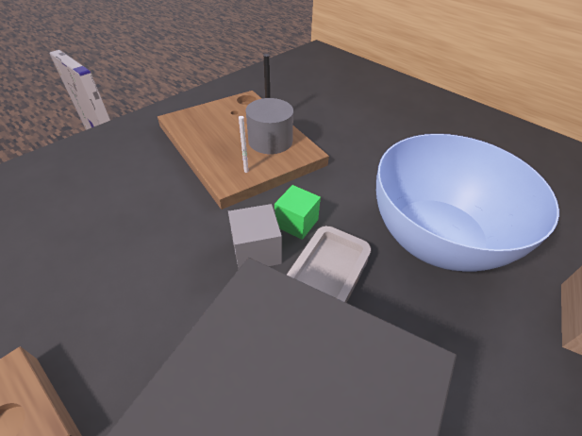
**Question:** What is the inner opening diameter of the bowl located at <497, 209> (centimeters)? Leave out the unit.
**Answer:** 12.4

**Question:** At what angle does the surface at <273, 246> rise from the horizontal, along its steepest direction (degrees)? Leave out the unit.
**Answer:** 90

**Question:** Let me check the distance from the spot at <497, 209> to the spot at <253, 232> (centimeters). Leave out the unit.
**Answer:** 20.6

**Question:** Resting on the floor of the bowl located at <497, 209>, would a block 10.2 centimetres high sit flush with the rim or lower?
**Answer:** nope

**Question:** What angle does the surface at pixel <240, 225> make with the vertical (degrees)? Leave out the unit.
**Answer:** 90

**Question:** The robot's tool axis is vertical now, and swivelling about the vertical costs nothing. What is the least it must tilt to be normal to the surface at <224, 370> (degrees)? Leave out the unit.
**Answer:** 0

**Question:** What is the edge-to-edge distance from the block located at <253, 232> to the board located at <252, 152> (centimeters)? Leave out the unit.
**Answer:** 3.7

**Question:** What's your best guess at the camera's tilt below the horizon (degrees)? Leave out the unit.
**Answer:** 47

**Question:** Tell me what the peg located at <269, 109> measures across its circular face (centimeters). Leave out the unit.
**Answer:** 4.6

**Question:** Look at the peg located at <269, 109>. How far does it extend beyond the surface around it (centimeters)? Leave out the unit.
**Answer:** 3.5

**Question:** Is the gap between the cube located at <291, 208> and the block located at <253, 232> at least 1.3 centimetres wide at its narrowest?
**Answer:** nope

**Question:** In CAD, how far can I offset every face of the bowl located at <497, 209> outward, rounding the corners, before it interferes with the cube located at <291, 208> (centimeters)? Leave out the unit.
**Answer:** 4.6

